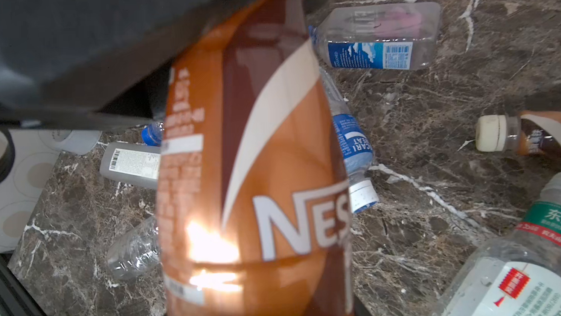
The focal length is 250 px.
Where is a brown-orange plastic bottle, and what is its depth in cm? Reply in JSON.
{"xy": [254, 207], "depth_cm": 5.7}
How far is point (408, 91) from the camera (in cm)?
29.9
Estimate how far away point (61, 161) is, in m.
0.545
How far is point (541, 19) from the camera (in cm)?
26.5
